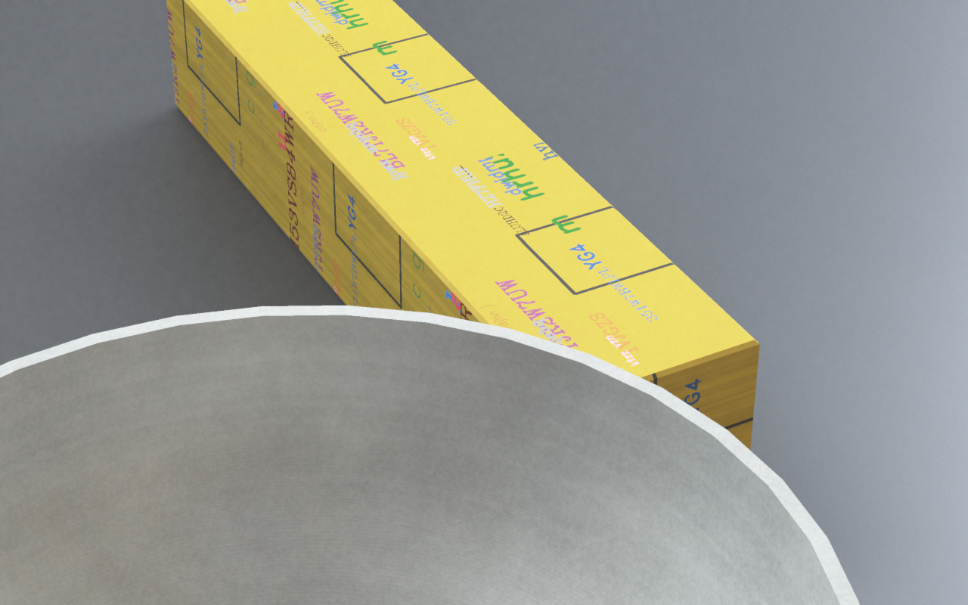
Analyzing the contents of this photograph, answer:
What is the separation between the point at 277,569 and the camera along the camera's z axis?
0.441m

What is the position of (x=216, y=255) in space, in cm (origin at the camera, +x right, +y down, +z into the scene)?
(-6.2, -1.1, 55.6)

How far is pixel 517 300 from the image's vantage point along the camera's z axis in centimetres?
47.8

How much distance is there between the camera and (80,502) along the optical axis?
1.418ft

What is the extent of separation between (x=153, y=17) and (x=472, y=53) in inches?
3.50

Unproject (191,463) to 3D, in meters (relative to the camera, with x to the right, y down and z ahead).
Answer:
(-0.054, 0.030, 0.440)

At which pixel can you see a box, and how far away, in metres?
[440,192], 0.510 metres

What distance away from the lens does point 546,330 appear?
18.48 inches

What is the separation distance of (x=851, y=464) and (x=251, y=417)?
0.431 feet

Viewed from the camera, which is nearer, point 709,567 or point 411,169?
point 709,567

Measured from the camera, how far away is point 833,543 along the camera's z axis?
0.474 metres

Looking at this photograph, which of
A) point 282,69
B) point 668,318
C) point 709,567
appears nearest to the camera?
point 709,567

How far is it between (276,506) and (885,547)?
0.402 ft

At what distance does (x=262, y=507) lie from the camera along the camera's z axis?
17.41 inches

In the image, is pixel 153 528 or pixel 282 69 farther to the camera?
pixel 282 69

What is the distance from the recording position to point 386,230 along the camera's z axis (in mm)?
504

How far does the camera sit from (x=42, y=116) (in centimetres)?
60.7
